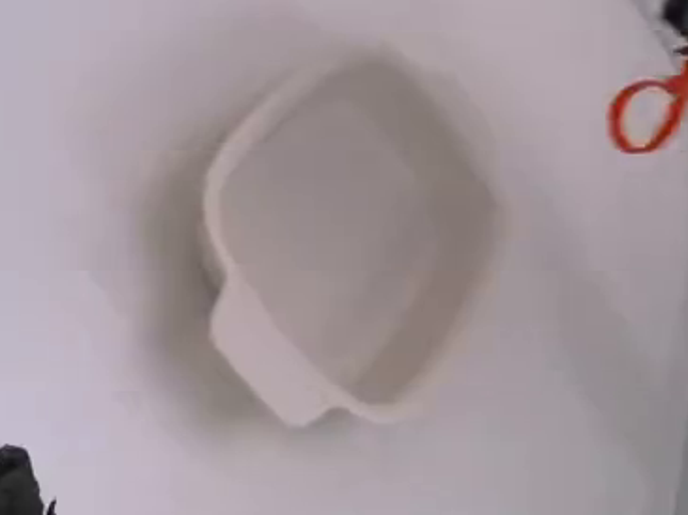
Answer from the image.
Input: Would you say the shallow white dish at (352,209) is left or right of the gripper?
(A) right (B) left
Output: B
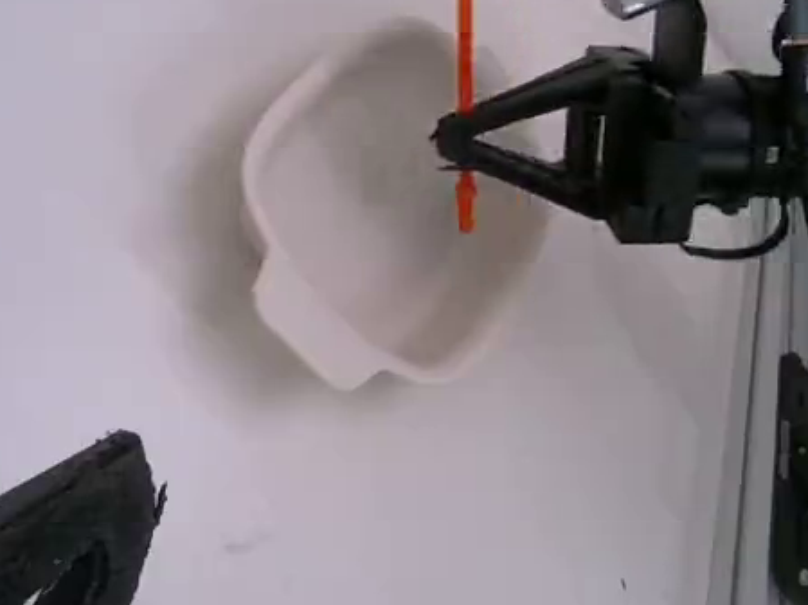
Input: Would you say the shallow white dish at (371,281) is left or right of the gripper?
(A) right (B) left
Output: B
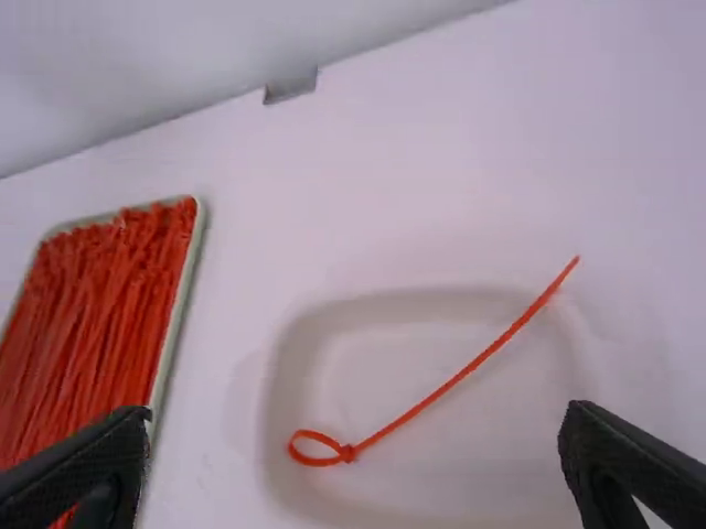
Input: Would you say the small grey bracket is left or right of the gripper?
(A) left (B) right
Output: A
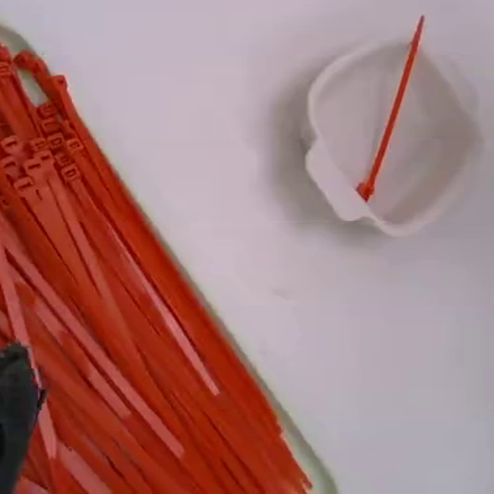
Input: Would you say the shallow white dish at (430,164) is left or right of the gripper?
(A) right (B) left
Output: A
